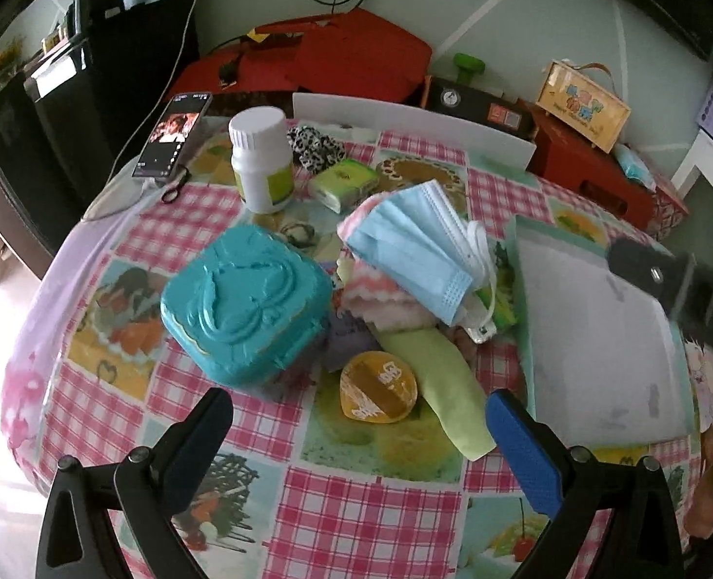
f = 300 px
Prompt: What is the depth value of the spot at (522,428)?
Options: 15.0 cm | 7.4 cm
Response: 7.4 cm

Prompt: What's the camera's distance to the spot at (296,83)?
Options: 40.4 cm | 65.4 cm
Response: 40.4 cm

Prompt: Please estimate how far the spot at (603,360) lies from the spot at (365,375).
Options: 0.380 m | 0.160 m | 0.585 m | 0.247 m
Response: 0.247 m

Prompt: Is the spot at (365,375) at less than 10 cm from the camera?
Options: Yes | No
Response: No

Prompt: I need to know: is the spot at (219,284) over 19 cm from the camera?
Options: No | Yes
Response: No

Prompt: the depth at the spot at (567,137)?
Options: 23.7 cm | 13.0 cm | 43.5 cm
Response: 43.5 cm

